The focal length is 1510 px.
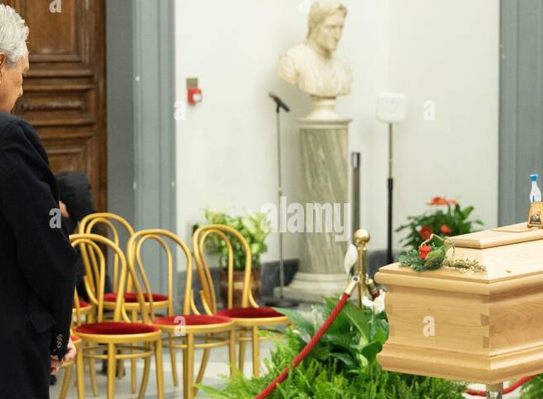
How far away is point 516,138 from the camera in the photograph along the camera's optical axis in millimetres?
10957

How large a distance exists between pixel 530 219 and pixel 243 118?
587 cm

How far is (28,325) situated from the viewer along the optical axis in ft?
12.0

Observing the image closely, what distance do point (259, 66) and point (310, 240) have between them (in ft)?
4.30

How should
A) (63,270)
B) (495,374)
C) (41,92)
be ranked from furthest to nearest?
(41,92), (495,374), (63,270)

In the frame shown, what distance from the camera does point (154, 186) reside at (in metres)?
10.1

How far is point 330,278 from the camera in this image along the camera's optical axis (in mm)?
10886

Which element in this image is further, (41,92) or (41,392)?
(41,92)

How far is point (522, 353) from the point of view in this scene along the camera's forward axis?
4.64 metres

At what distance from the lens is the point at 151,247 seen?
996 cm

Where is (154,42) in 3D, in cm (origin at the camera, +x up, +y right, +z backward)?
(105, -78, -1012)

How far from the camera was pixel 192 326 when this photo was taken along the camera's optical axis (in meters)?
7.35

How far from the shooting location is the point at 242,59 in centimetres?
1075

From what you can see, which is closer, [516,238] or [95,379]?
[516,238]

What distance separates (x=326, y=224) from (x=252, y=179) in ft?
2.08

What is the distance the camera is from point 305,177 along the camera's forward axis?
1090 centimetres

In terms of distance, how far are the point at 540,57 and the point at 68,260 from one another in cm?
763

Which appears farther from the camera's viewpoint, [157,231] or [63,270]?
[157,231]

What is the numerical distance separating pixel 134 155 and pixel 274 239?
1.53 metres

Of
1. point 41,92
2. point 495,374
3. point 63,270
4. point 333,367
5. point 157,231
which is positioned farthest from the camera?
point 41,92

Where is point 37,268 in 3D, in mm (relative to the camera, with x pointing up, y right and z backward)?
(-165, -559, -3613)

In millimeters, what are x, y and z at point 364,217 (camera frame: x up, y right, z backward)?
(-142, 718, -11685)

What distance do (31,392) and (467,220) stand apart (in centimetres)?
782
